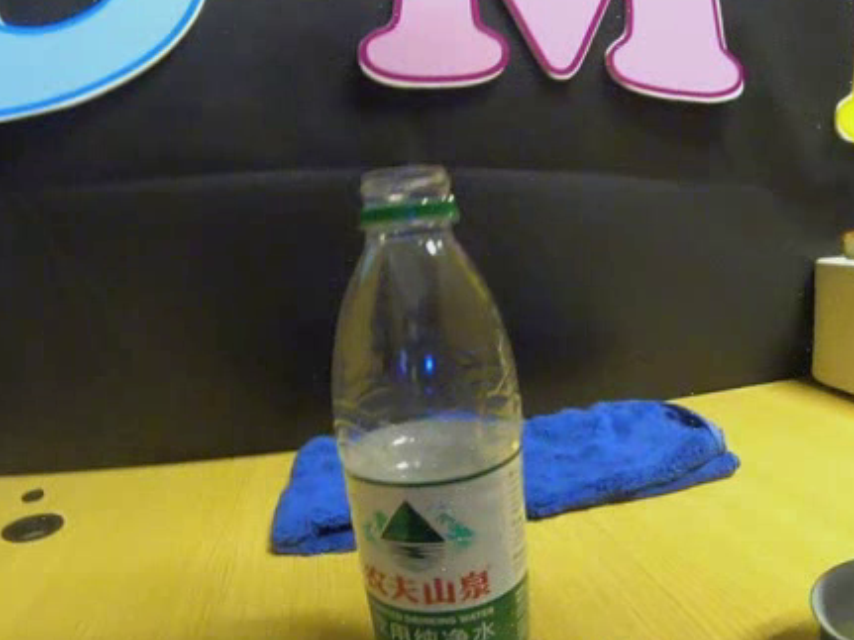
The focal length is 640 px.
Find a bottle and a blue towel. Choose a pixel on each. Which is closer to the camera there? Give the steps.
Bottle: at (428, 389), depth ≈ 17.8 cm
Blue towel: at (623, 448), depth ≈ 46.2 cm
Comparison: 17.8 < 46.2
Closer to the camera: bottle
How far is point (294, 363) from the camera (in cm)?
49.7
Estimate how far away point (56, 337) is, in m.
0.44
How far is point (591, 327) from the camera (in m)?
0.55
